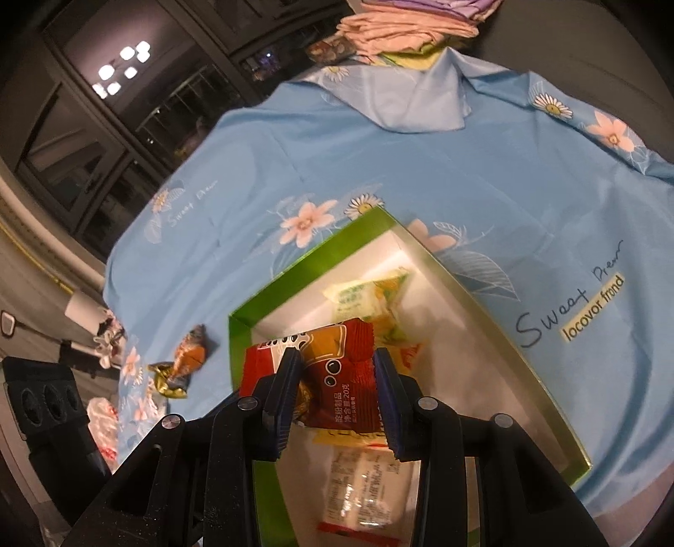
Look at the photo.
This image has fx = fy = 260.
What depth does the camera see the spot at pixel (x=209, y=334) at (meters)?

~0.404 meters.

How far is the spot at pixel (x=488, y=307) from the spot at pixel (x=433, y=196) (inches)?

~7.2 inches.

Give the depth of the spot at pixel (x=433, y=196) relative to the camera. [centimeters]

~32.1 centimeters.

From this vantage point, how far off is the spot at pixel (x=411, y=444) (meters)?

~0.067 meters.

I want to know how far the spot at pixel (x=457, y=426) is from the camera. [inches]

~2.6 inches.

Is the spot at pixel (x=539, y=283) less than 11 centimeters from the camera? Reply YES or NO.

NO.

